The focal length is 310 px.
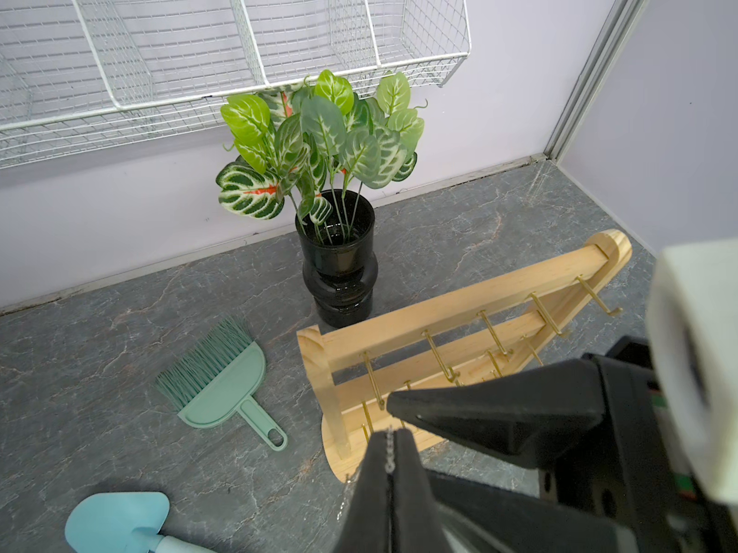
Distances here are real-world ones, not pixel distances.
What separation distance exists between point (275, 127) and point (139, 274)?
416 millimetres

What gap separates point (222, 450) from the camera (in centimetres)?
39.6

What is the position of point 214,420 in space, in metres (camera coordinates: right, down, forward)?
(-0.196, 0.172, 0.409)

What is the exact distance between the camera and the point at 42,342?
1.564ft

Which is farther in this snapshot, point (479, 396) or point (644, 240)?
point (644, 240)

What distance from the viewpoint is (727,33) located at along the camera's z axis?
446 mm

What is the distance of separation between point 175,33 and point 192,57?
2.5cm

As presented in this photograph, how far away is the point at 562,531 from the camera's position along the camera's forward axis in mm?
80

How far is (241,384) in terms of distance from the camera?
0.432 meters

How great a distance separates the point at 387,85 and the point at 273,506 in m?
0.458

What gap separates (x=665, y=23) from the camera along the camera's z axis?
50.9 cm

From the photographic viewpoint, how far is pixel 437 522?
63mm

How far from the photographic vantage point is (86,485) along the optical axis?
0.379 m

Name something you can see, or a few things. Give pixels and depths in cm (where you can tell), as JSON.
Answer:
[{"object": "necklace", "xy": [390, 452]}, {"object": "black vase", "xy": [336, 267], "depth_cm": 36.8}, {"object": "wooden stand", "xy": [463, 306], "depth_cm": 19.0}, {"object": "green brush", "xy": [219, 382], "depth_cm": 43.4}, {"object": "blue scoop", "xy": [114, 520], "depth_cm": 34.7}]

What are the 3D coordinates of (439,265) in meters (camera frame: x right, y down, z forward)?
(0.128, -0.019, 0.550)

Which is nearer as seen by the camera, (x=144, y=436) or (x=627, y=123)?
(x=144, y=436)

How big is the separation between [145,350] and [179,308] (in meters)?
0.071

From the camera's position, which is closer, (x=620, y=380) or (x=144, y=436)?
(x=620, y=380)
